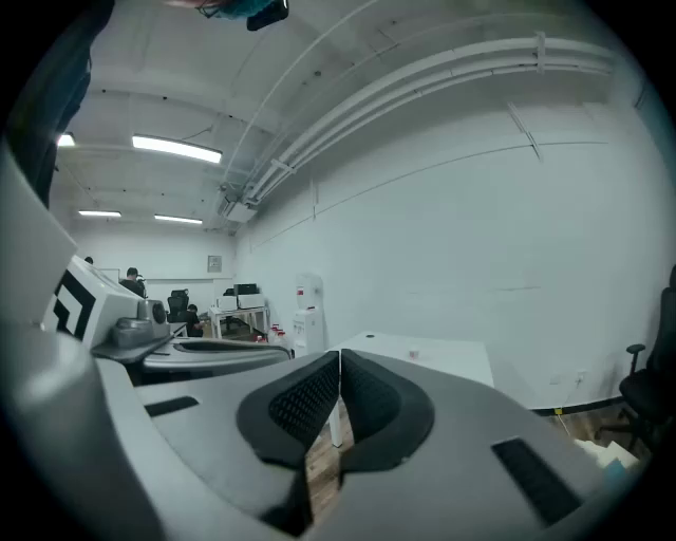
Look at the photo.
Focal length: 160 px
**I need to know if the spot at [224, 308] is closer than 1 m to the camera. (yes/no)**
No.

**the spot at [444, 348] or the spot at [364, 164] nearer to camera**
The spot at [444, 348].

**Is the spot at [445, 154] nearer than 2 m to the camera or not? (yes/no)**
Yes.

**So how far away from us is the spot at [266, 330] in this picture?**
Approx. 3.09 m.

